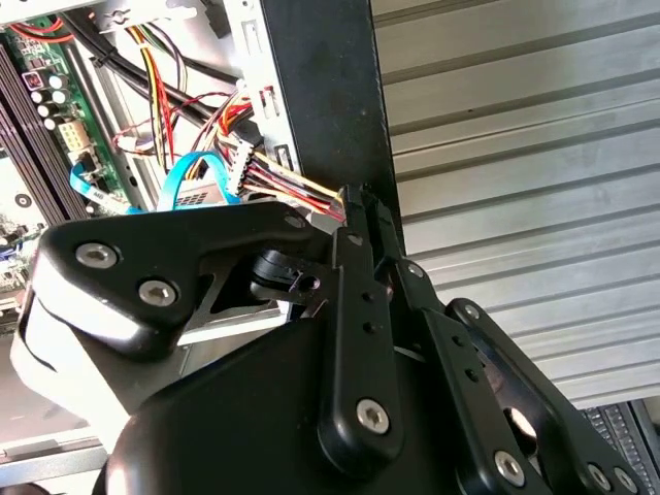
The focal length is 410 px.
**How far back from the lens is the spot at 570,323, in cm? Digits only.**
42.8

**which is nearer, the spot at 162,57 or the spot at 150,328**
spot at 150,328

**How far does the camera sit from the spot at 216,162, in cm? Digits only.**
20.9

**Answer this for the image: the spot at 104,258 closer to the camera than the spot at 102,50? True or false?**
True.

